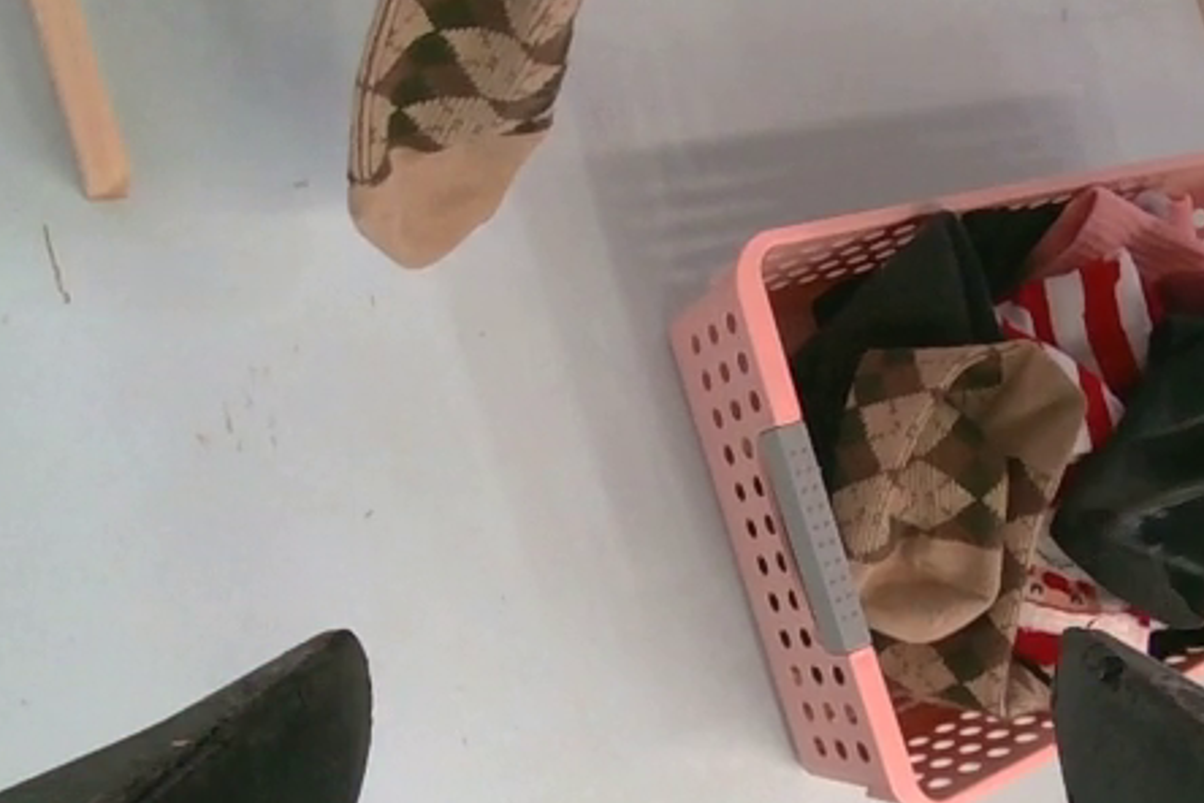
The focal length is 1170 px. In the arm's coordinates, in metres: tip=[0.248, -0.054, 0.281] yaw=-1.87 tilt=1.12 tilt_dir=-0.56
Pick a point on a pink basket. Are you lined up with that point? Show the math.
Pink basket: pixel (752, 438)
Going straight down, the gripper lands at: (336, 697)
Offset right in the picture ~ 0.130 m
Offset up in the picture ~ 0.091 m
Picture right, in the arm's axes = (cos(yaw), sin(yaw)) = (cos(-1.87), sin(-1.87)) = (-0.295, -0.956)
Picture up, in the arm's axes = (-sin(yaw), cos(yaw)) = (0.956, -0.295)
Move = offset right * picture right + offset up * picture up = 0.130 * (-0.295, -0.956) + 0.091 * (0.956, -0.295) = (0.049, -0.151) m
Target = tip + move = (0.248, -0.054) + (0.049, -0.151) = (0.297, -0.205) m
Length of the move = sqrt(0.049**2 + (-0.151)**2) = 0.159 m
Lined up (within 0.02 m)? 0.159 >= 0.02, so no
